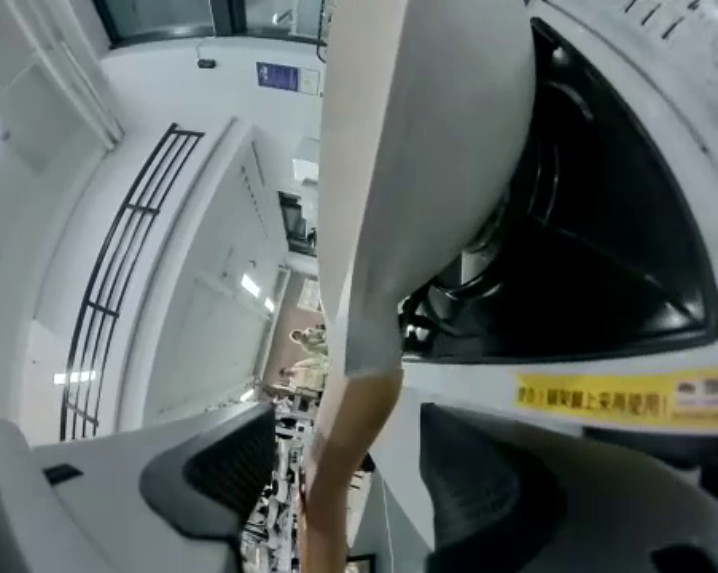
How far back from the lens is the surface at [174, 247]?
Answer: around 265.9 centimetres
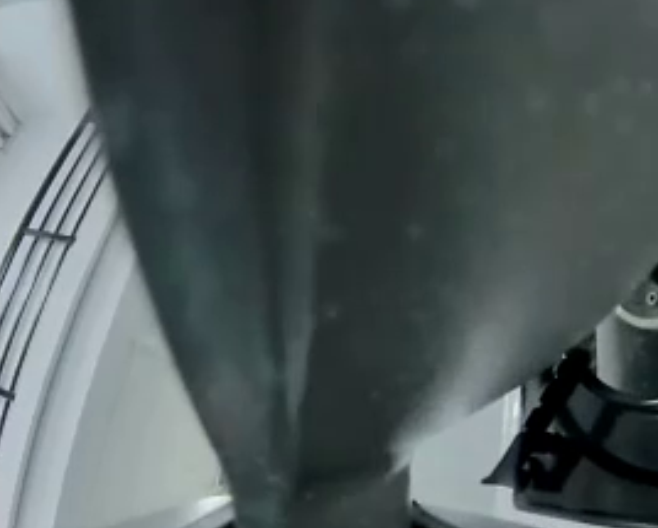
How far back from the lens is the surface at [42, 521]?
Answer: around 209.8 centimetres
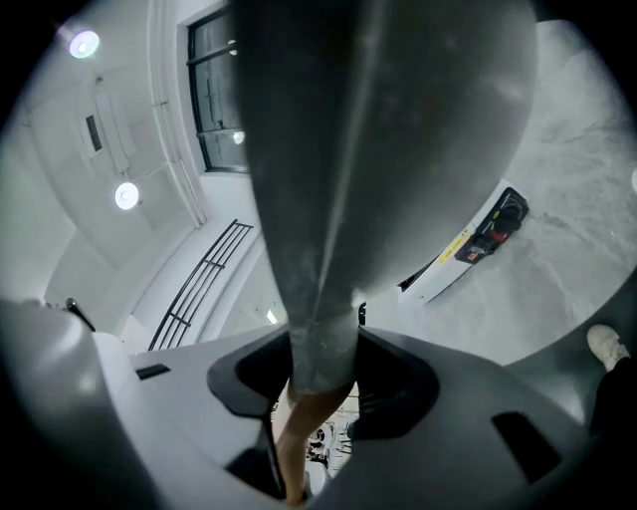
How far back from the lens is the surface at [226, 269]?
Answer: around 322.6 centimetres
